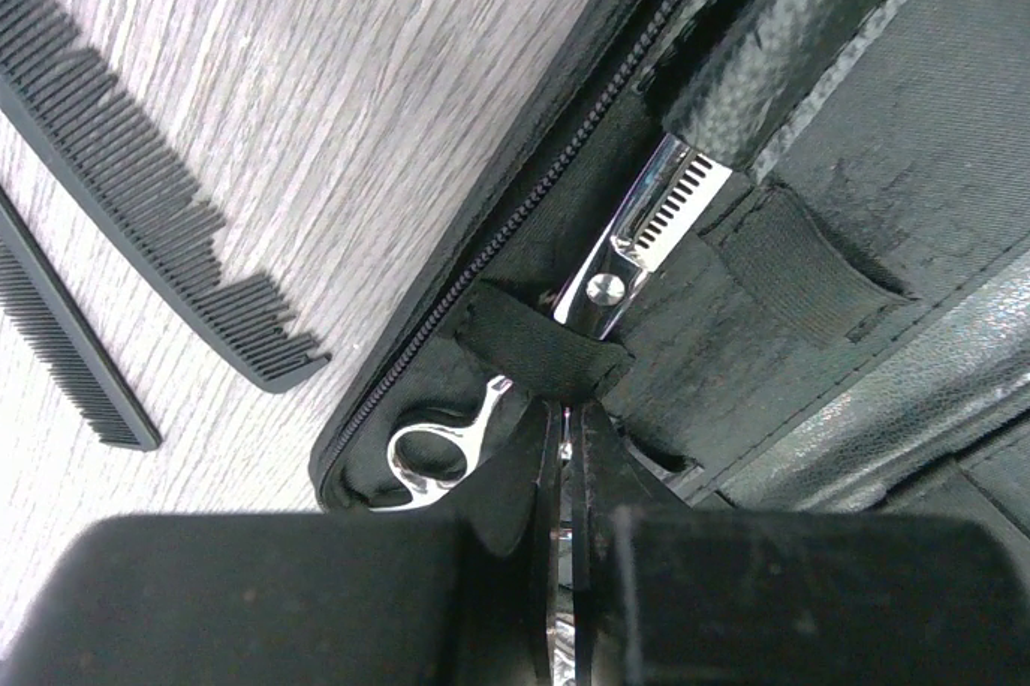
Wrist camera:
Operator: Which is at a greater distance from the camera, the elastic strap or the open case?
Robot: The elastic strap.
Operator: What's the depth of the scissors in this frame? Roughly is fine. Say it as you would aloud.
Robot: Five inches.
